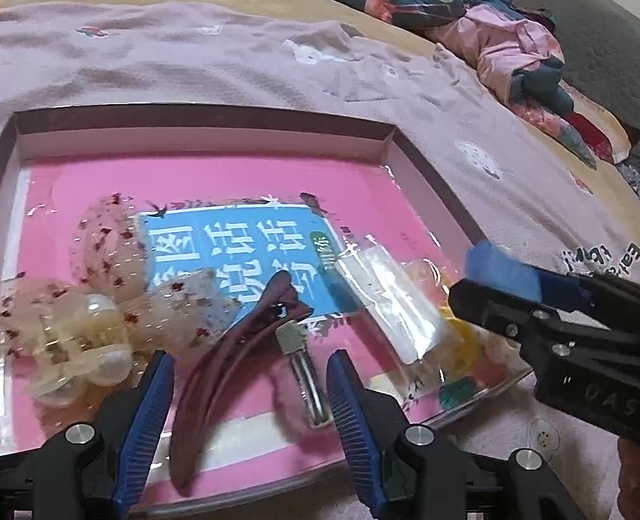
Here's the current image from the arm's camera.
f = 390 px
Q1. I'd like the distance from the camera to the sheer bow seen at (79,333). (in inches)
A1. 4.3 in

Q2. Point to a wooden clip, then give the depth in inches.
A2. Can't see any wooden clip

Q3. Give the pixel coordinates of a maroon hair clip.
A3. (224,371)

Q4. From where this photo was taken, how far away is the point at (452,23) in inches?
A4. 36.0 in

